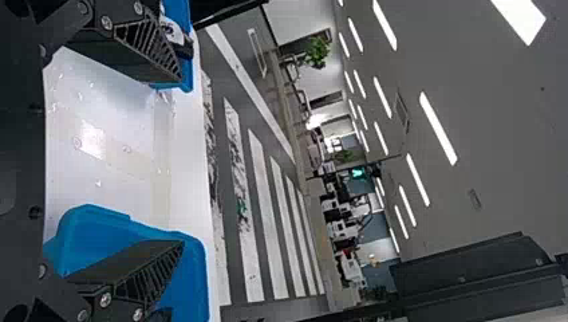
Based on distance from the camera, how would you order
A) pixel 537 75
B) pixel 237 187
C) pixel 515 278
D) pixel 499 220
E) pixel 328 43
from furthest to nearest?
pixel 328 43 > pixel 499 220 > pixel 237 187 > pixel 537 75 > pixel 515 278

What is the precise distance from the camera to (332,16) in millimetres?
8231

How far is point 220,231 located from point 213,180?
1.455 feet

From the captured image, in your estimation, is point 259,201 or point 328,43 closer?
point 259,201

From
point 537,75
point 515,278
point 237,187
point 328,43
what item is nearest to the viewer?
point 515,278

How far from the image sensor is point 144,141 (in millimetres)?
528

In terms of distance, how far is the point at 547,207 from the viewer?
259.9 centimetres

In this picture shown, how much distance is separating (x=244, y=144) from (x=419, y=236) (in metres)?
6.420

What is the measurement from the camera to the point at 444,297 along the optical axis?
1.365 m

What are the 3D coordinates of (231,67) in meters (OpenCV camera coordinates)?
(-0.839, -1.343, 4.247)

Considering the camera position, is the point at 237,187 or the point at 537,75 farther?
the point at 237,187

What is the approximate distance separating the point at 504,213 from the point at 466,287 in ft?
8.628

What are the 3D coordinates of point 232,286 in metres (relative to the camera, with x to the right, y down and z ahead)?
(-0.445, 1.005, 2.299)

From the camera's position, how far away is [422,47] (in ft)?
13.980

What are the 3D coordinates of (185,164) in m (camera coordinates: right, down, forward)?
(-0.230, 0.010, 0.649)

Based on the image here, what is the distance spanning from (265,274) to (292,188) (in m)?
3.095

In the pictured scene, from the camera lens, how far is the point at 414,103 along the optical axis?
5319mm

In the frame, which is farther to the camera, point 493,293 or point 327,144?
point 327,144

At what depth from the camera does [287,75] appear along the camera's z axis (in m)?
8.839

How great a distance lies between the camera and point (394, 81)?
240.41 inches

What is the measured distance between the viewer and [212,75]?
10.967ft

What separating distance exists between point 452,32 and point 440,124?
1.485m

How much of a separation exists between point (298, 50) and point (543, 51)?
717.4 centimetres
